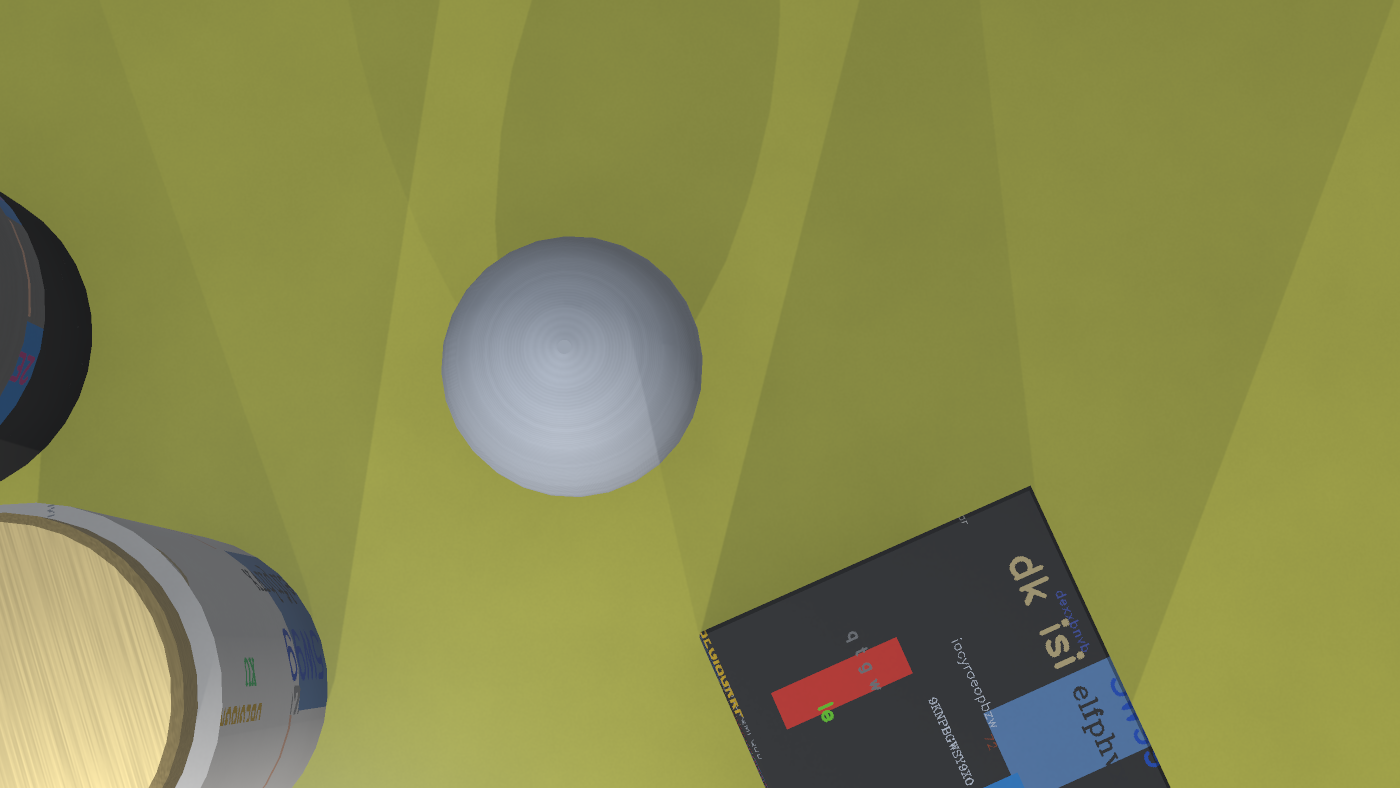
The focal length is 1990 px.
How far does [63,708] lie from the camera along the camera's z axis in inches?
15.39

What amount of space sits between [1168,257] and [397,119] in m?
0.217

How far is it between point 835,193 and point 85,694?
0.827ft

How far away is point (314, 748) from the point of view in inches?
20.62

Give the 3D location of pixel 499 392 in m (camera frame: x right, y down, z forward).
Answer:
(-0.049, 0.000, 0.482)

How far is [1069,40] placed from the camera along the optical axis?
1.826ft

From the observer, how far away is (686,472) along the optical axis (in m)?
0.541

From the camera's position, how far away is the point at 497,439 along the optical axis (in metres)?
0.489

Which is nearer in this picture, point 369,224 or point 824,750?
point 824,750

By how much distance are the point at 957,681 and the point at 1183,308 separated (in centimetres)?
20.8

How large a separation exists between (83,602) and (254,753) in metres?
0.072

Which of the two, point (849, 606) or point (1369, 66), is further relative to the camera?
point (1369, 66)

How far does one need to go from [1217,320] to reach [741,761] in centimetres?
17.7

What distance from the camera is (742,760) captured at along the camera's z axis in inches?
20.91

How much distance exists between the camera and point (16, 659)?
392mm

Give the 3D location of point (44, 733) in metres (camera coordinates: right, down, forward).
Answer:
(-0.128, 0.066, 0.390)

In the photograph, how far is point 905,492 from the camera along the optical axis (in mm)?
540

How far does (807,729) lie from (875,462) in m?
0.177

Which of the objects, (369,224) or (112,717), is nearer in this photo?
(112,717)

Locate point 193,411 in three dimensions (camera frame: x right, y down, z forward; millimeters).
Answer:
(-138, 5, 543)

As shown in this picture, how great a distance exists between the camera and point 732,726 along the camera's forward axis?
0.532 meters
